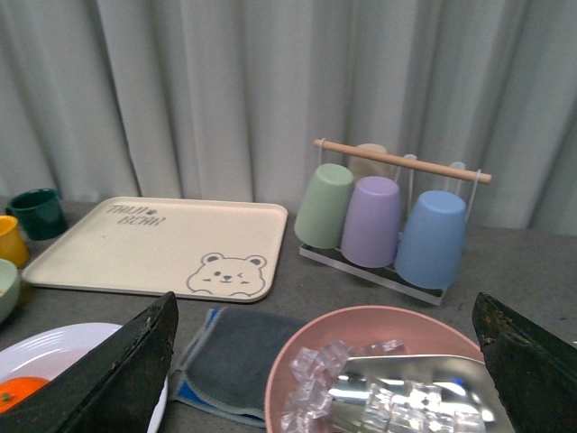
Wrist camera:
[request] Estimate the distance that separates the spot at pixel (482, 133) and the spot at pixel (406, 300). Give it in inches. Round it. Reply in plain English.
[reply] The segment joining the spot at pixel (482, 133) and the spot at pixel (406, 300) has a length of 13 inches.
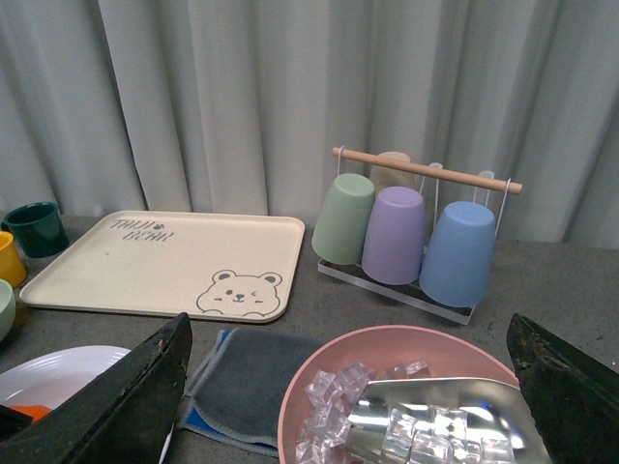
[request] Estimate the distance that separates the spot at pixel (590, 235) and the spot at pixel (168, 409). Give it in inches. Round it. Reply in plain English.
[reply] The segment joining the spot at pixel (590, 235) and the spot at pixel (168, 409) has a length of 31 inches.
